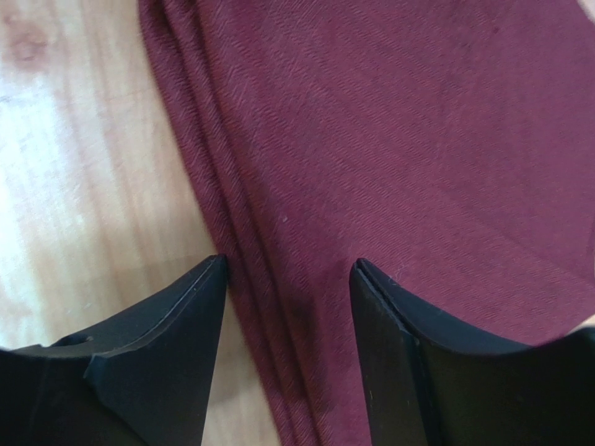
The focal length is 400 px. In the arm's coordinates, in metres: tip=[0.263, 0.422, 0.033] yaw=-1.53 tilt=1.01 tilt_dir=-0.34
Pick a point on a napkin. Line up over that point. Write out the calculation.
Napkin: pixel (418, 140)
Spot straight below the gripper: (277, 266)
Gap right in the picture ≈ 0.078 m
Gap up in the picture ≈ 0.058 m
Picture right, in the arm's axes = (cos(yaw), sin(yaw)) = (cos(-1.53), sin(-1.53)) = (0.041, -0.999)
Picture up, in the arm's axes = (-sin(yaw), cos(yaw)) = (0.999, 0.041)
Move = gap right × picture right + gap up × picture up = 0.078 × (0.041, -0.999) + 0.058 × (0.999, 0.041) = (0.061, -0.076) m
Target = tip + move = (0.263, 0.422) + (0.061, -0.076) = (0.324, 0.346) m
Distance to move = √(0.061² + (-0.076)²) = 0.097 m
Lined up before moving (within 0.02 m)? 0.097 ≥ 0.02, so no
